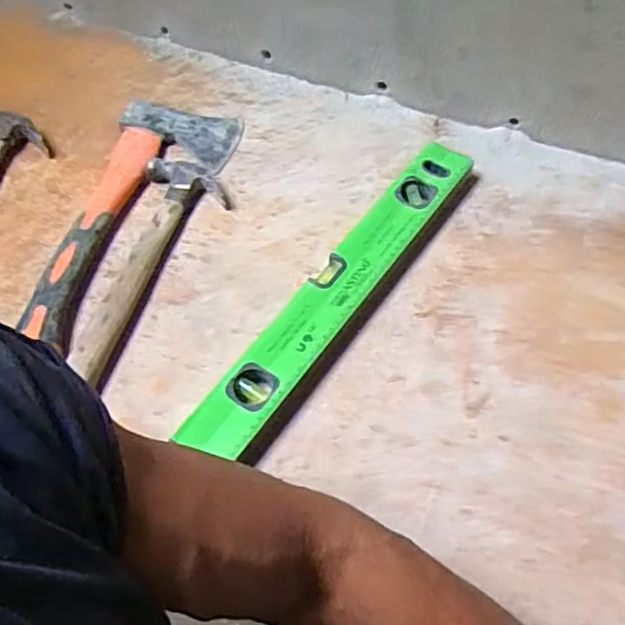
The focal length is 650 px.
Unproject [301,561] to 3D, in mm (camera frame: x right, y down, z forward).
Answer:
(-6, 137, 363)

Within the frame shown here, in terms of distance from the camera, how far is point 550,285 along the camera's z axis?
0.675 metres

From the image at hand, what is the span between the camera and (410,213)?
2.327 ft

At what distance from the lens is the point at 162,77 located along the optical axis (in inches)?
35.61

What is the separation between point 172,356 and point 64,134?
1.233ft

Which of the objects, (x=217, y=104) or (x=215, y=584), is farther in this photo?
(x=217, y=104)

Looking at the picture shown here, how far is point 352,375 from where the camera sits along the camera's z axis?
0.628 metres

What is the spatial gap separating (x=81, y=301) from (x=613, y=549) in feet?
1.807

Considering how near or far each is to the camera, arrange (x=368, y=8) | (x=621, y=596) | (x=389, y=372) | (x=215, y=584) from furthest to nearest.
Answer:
1. (x=368, y=8)
2. (x=389, y=372)
3. (x=621, y=596)
4. (x=215, y=584)

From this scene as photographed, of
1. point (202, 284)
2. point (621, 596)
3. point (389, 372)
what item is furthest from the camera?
point (202, 284)

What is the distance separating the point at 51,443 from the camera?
0.259 m

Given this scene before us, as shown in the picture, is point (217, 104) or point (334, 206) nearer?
point (334, 206)

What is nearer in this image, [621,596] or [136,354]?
[621,596]

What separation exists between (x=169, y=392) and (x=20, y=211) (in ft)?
1.033

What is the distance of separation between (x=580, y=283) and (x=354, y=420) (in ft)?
0.930

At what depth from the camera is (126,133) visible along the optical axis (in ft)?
2.662

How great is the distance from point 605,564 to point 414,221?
0.372 m

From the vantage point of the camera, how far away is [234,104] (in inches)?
34.13

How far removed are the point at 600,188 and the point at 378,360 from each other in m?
0.348

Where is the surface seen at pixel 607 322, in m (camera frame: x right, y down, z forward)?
(0.296, 0.010, 0.648)

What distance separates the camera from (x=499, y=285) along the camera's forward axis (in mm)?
681

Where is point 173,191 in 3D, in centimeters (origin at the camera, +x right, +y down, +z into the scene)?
(-16.0, -13.9, 75.5)

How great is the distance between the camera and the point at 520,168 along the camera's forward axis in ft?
2.525
